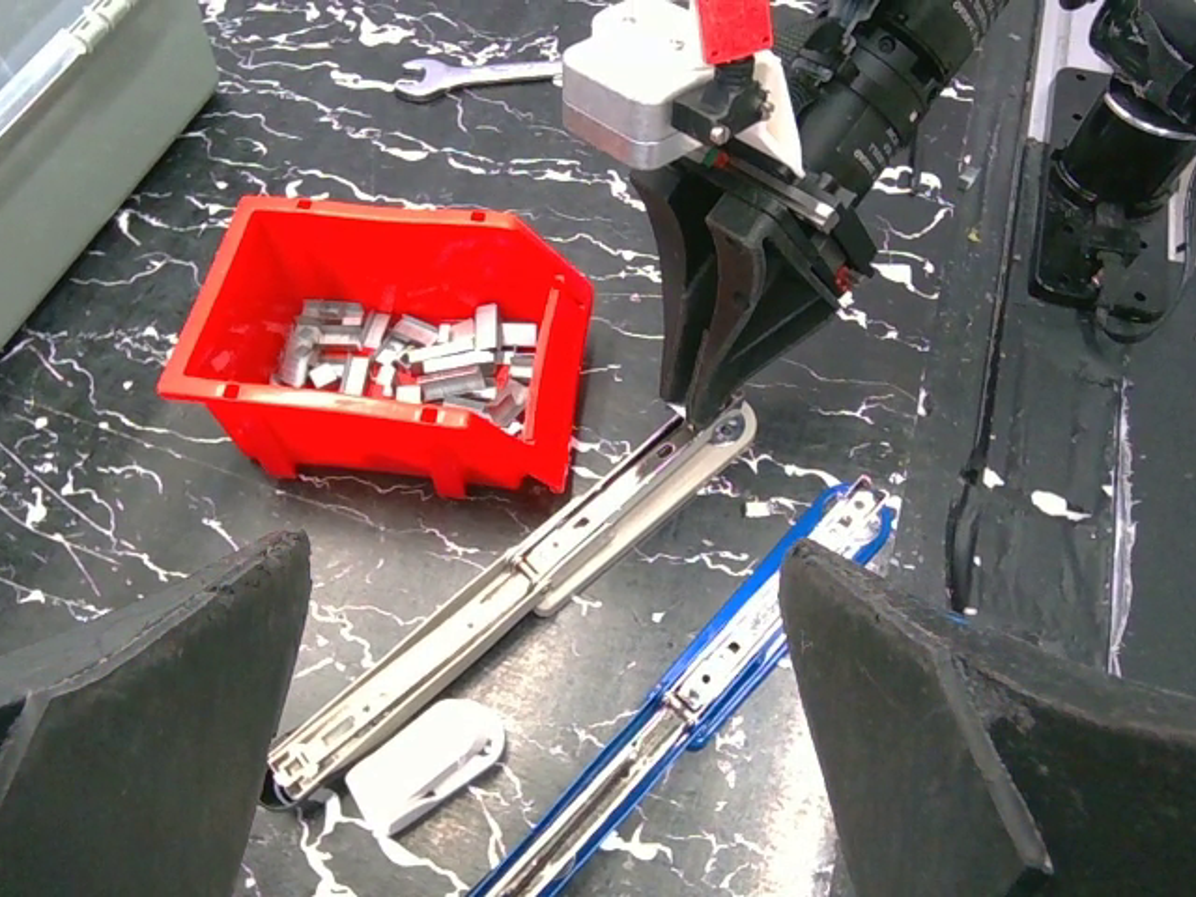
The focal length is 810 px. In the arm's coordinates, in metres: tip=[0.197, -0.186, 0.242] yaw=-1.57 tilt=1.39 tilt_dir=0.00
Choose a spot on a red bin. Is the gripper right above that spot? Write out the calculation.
Red bin: pixel (400, 260)
Going straight down, the gripper lands at: (561, 758)
Gap right in the picture ≈ -0.082 m
Gap up in the picture ≈ 0.238 m
Picture right, in the arm's axes = (cos(yaw), sin(yaw)) = (cos(-1.57), sin(-1.57)) = (0.001, -1.000)
Picture up, in the arm's axes = (-sin(yaw), cos(yaw)) = (1.000, 0.001)
Move = gap right × picture right + gap up × picture up = -0.082 × (0.001, -1.000) + 0.238 × (1.000, 0.001) = (0.238, 0.082) m
New position = tip + move = (0.197, -0.186) + (0.238, 0.082) = (0.435, -0.104) m
Distance to move = √(0.238² + 0.082²) = 0.252 m
Lined up (within 0.02 m)? 0.252 ≥ 0.02, so no
